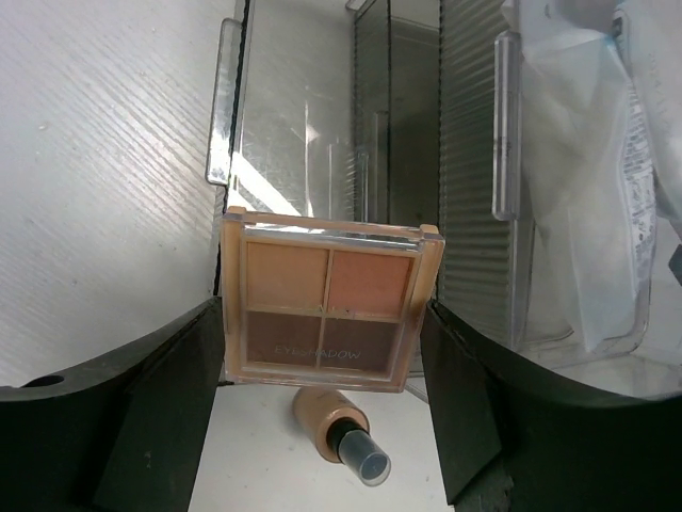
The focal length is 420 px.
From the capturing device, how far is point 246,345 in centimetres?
14.9

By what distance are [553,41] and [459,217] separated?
3.08 inches

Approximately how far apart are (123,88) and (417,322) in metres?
0.225

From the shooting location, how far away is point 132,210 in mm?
253

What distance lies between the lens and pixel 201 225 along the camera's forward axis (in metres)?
0.269

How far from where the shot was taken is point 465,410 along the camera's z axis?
0.320 feet

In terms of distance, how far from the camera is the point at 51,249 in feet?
0.779

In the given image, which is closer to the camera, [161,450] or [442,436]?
[161,450]

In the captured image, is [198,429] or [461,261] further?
[461,261]

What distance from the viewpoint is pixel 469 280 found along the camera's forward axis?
0.187m

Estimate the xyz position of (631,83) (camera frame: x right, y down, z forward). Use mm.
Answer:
(128, -79, 181)

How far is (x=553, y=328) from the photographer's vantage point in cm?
18.8

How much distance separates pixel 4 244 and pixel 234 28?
17.6cm

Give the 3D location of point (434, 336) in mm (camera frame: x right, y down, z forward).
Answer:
(29, 23, 129)

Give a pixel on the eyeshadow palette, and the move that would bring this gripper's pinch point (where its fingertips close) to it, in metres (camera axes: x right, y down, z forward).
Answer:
(325, 304), offset (0.001, -0.002, -0.010)

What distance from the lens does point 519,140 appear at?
0.526ft

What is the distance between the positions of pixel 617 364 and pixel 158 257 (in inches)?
10.24

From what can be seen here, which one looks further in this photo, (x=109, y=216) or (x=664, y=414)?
(x=109, y=216)
